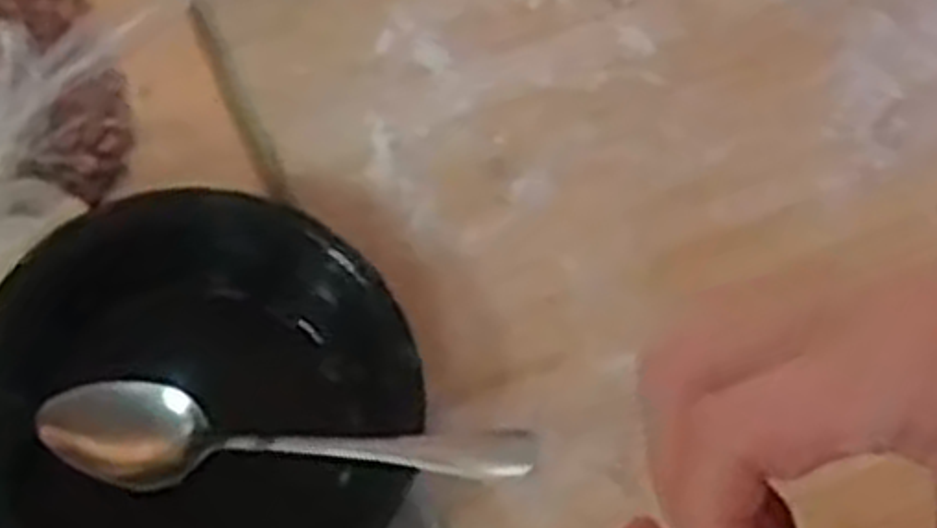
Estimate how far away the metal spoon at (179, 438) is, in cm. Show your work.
Opposite edges: (37, 435), (535, 435)
True size across the view ≈ 18.7 cm
Size in pixels = 535 − 37 = 498 px
Focal length ≈ 1400 px
Distance from the camera = focal length × true size / size in pixels = 1400 × 18.7 / 498 = 52.6 cm
